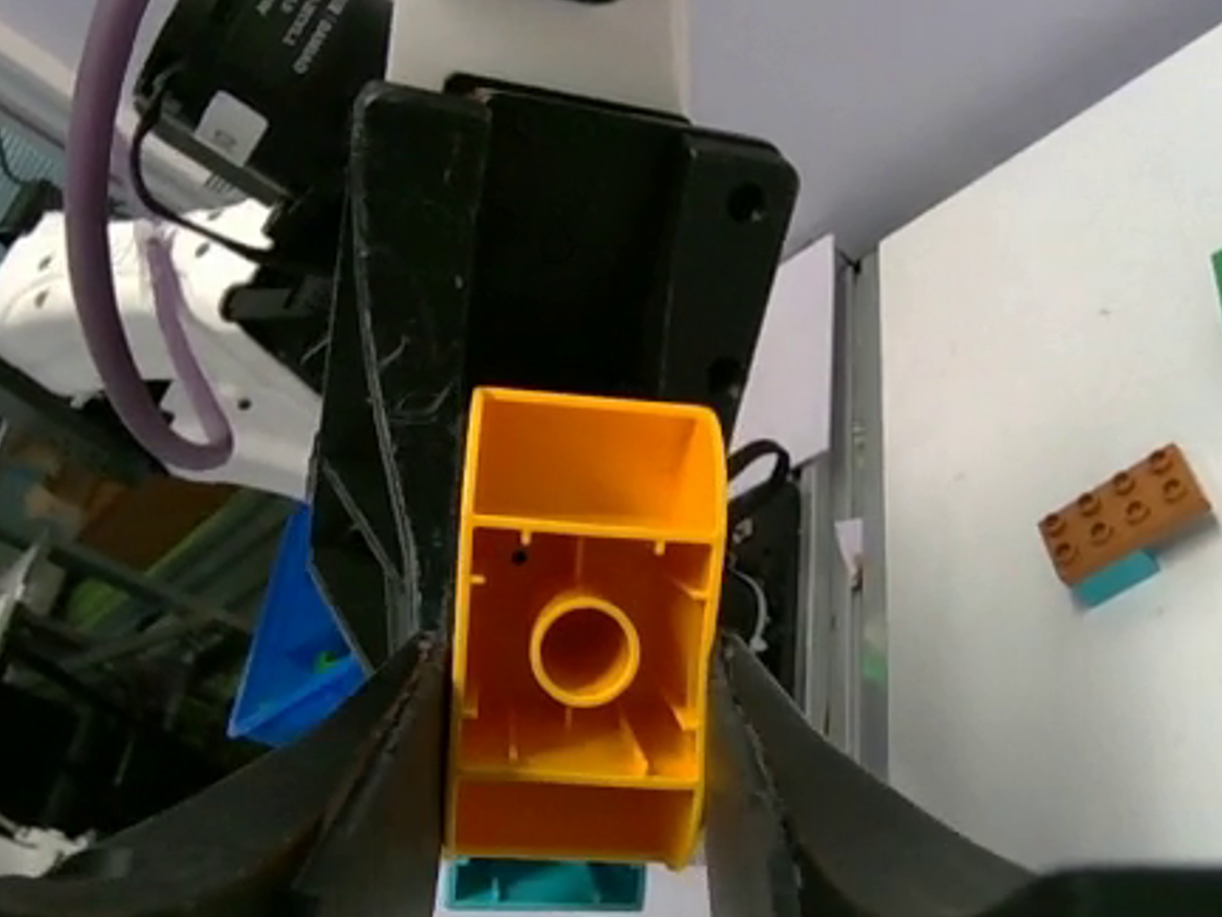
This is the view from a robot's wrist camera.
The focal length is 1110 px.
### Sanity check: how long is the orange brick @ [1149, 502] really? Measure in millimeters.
63 millimeters

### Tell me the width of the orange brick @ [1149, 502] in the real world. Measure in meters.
0.032 meters

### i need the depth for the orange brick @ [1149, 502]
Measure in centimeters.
43.7 centimeters

